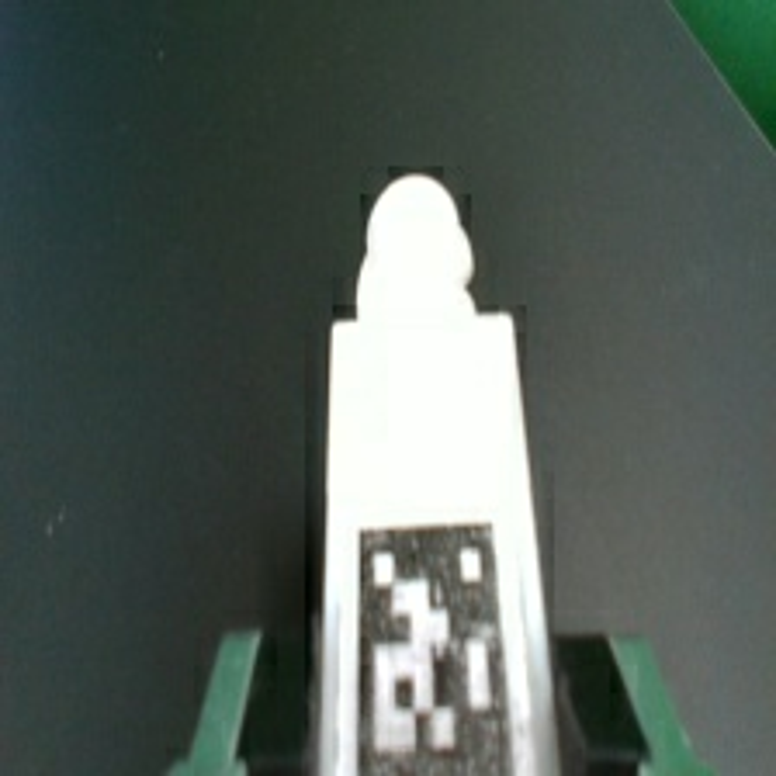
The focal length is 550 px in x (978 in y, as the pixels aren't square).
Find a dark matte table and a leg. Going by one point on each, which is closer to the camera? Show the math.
Dark matte table: at (140, 313), depth ≈ 13.1 cm
Leg: at (424, 486), depth ≈ 7.8 cm
Depths: 7.8 < 13.1
Closer to the camera: leg
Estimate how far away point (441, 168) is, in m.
0.15
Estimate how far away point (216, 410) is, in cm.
12.1
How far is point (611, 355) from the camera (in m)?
0.13
